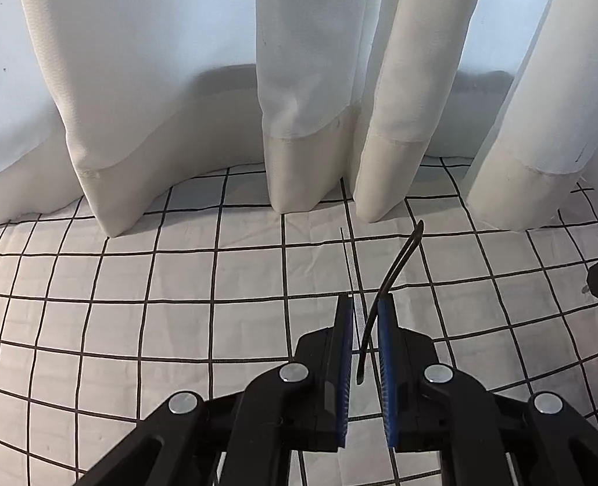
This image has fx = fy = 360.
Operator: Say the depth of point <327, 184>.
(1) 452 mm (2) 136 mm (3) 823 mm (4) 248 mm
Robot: 4
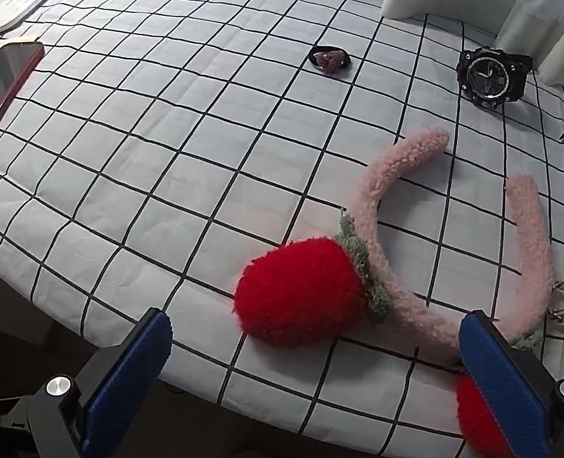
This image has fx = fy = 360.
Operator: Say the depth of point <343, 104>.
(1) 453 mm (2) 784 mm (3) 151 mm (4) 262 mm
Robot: 4
